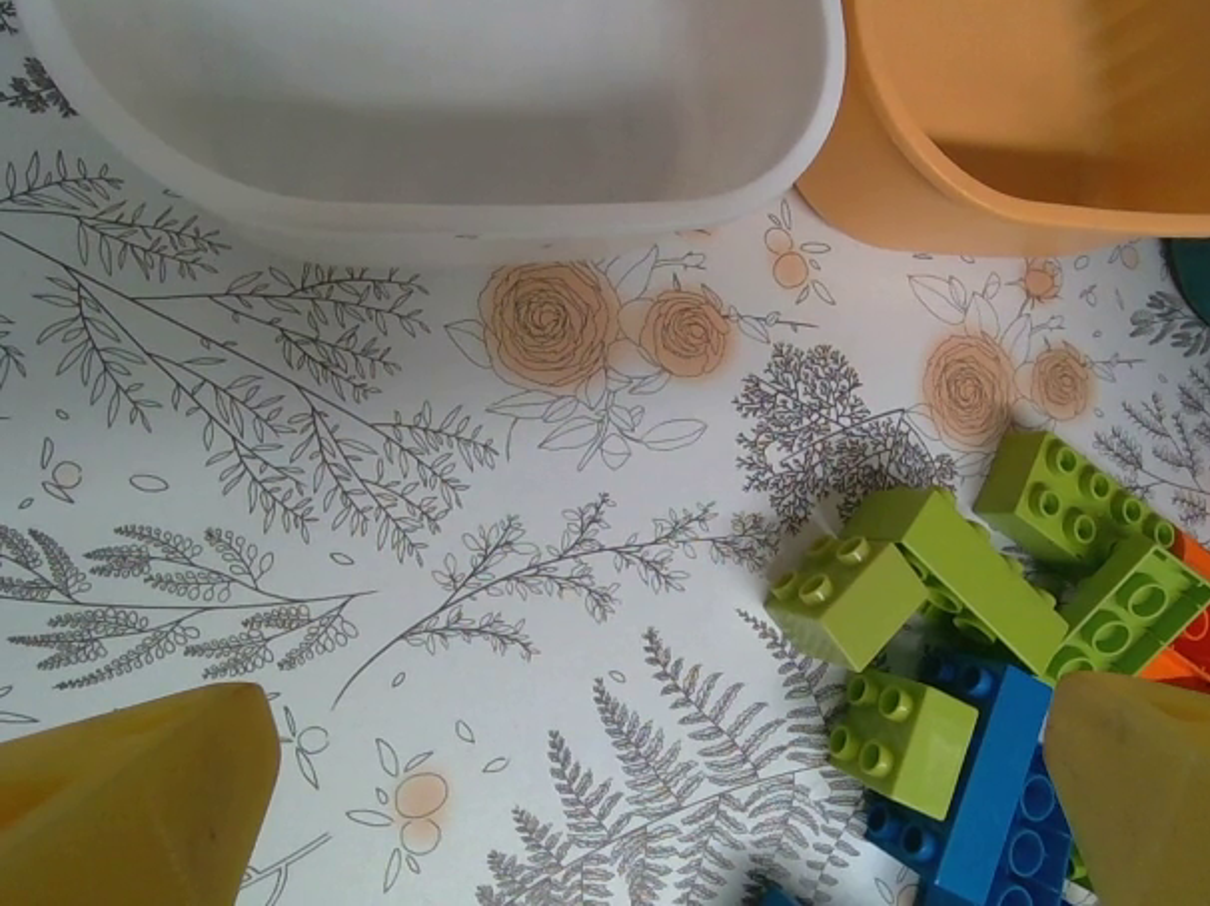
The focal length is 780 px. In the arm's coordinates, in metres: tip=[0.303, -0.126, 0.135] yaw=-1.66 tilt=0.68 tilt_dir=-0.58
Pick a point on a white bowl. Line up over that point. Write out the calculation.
White bowl: pixel (402, 210)
Where the gripper would land: (495, 620)
Offset right in the picture ≈ -0.029 m
Offset up in the picture ≈ 0.082 m
Picture right, in the arm's axes = (cos(yaw), sin(yaw)) = (cos(-1.66), sin(-1.66)) = (-0.089, -0.996)
Picture up, in the arm's axes = (-sin(yaw), cos(yaw)) = (0.996, -0.089)
Move = offset right × picture right + offset up × picture up = -0.029 × (-0.089, -0.996) + 0.082 × (0.996, -0.089) = (0.084, 0.022) m
Goal = tip + move = (0.303, -0.126) + (0.084, 0.022) = (0.387, -0.104) m
Length of the move = √(0.084² + 0.022²) = 0.087 m
Lined up already (within 0.02 m)? 0.087 ≥ 0.02, so no
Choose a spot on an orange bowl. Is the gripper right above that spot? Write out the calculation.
Orange bowl: pixel (1039, 88)
Where the gripper would land: (495, 620)
Offset right in the picture ≈ 0.195 m
Offset up in the picture ≈ 0.183 m
Picture right, in the arm's axes = (cos(yaw), sin(yaw)) = (cos(-1.66), sin(-1.66)) = (-0.089, -0.996)
Picture up, in the arm's axes = (-sin(yaw), cos(yaw)) = (0.996, -0.089)
Move = offset right × picture right + offset up × picture up = 0.195 × (-0.089, -0.996) + 0.183 × (0.996, -0.089) = (0.165, -0.211) m
Goal = tip + move = (0.303, -0.126) + (0.165, -0.211) = (0.468, -0.337) m
Length of the move = √(0.165² + (-0.211)²) = 0.268 m
Lined up (within 0.02 m)? 0.268 ≥ 0.02, so no
